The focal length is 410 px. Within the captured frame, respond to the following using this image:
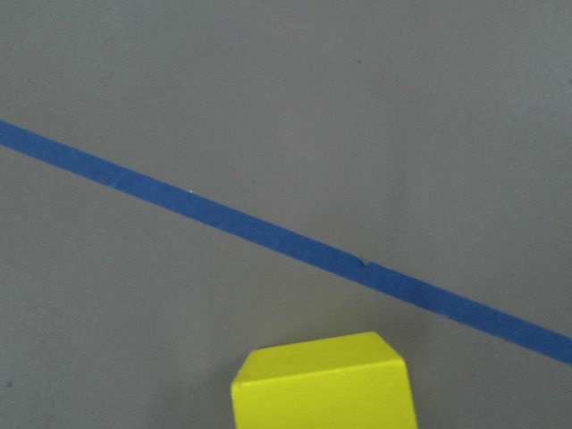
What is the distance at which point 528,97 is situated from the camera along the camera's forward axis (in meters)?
0.165

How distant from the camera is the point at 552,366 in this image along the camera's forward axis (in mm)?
157

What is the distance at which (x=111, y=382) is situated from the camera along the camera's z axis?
0.166m

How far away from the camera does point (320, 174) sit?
0.548 feet

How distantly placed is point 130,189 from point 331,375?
10.9 cm

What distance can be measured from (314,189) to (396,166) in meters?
0.034

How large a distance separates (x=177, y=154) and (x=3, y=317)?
0.098 m

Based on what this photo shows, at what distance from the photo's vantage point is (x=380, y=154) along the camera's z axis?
0.546ft

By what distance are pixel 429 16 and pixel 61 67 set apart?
0.156 m

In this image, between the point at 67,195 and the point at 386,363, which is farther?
the point at 67,195

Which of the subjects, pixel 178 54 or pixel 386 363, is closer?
pixel 386 363

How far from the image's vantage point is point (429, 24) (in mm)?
169

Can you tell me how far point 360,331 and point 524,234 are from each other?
0.244ft

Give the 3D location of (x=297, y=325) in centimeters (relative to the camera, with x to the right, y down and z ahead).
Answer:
(0.4, 4.3, 16.4)

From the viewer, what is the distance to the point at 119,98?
174mm

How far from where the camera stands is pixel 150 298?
0.167m

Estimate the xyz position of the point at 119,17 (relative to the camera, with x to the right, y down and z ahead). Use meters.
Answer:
(-0.071, -0.085, 0.176)

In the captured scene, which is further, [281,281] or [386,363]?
[281,281]

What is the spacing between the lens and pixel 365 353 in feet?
0.431

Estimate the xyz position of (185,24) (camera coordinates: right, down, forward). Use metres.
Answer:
(-0.042, -0.081, 0.174)

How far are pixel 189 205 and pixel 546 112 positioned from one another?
14.8cm
